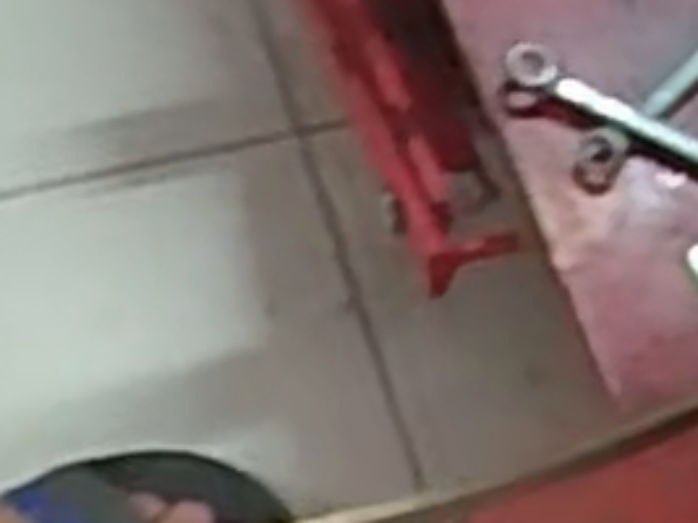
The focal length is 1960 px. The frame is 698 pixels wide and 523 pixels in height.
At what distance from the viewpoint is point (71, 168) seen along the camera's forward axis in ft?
3.082

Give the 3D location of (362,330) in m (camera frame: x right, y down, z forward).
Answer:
(0.006, 0.031, 0.882)

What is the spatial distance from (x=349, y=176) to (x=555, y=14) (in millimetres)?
196

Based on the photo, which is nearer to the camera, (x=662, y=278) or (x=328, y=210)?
(x=662, y=278)

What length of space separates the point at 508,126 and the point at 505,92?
14mm

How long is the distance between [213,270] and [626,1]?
0.250m

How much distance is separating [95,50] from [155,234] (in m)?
0.101

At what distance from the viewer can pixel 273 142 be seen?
0.927m

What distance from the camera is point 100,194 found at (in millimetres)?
932

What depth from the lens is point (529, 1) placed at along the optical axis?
2.451 ft

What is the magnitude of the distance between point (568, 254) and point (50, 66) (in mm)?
358

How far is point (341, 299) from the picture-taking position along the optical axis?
89.1 centimetres

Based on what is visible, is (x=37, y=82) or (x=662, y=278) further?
(x=37, y=82)

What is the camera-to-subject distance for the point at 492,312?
2.849 feet

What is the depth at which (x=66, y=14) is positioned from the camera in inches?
38.05

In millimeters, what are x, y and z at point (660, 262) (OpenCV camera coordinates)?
(113, 1, 704)

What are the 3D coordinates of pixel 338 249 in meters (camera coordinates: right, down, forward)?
(-0.004, -0.005, 0.899)

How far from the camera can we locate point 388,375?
869 millimetres

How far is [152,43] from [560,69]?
0.283 metres

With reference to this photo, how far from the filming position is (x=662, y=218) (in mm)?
710
